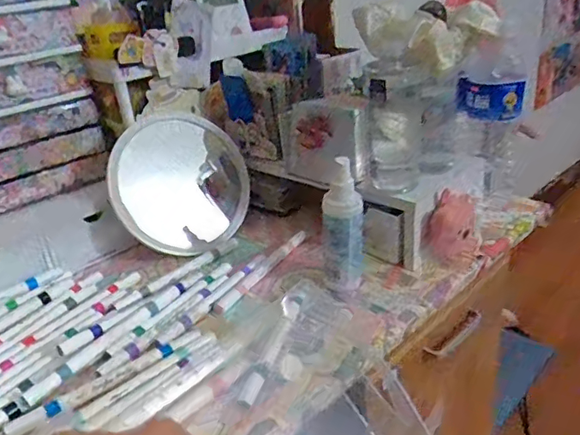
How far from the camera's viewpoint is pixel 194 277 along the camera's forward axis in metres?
0.56

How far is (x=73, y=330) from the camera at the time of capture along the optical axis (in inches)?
19.22

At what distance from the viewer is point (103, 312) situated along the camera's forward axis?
513 millimetres

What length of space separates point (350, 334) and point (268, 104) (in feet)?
0.98

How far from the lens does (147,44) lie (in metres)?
0.59

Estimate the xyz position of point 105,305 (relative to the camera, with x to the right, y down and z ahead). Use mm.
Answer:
(-186, 89, 529)

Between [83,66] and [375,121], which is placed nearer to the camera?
[375,121]

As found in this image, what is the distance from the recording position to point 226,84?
644 mm

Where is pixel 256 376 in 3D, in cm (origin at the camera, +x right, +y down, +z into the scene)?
(-2.7, 12.7, 41.8)

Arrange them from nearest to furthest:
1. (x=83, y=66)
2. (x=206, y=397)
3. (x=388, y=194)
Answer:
1. (x=206, y=397)
2. (x=388, y=194)
3. (x=83, y=66)

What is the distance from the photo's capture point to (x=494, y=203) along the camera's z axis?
665 mm

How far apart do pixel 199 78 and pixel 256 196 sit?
6.71 inches

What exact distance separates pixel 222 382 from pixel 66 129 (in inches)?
14.72

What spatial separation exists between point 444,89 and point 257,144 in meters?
0.24

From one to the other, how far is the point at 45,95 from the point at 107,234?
0.574 ft

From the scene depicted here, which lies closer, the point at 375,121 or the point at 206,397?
the point at 206,397

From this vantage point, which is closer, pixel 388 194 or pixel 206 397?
pixel 206 397

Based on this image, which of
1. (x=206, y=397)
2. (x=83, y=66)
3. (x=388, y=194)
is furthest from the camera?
(x=83, y=66)

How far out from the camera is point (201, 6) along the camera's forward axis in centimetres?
65.1

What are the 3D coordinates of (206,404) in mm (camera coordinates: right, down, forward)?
(-64, 143, 398)

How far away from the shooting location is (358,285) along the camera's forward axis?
53.4cm

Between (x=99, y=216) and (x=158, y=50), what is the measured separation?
20.3 centimetres

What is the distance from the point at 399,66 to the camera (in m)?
0.49
